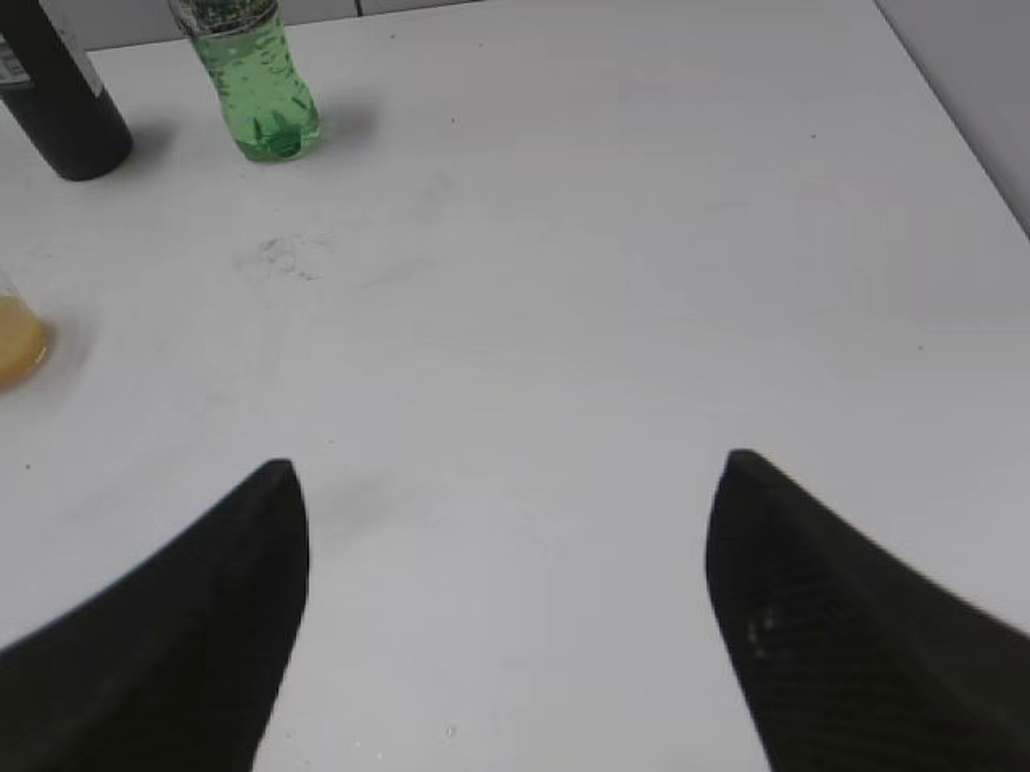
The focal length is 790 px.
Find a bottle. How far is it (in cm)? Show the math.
Pixel: (52, 87)
Endpoints: (11, 111), (91, 64)
Size in the image = √((91 − 11)² + (111 − 64)²) = 93 px
Physical size ≈ 5.8 cm
Depth = focal length × physical size / size in the image = 790 × 5.8 / 93 = 49.3 cm
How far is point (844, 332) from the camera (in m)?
0.41
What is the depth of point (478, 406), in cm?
40.3
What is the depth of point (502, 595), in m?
0.34
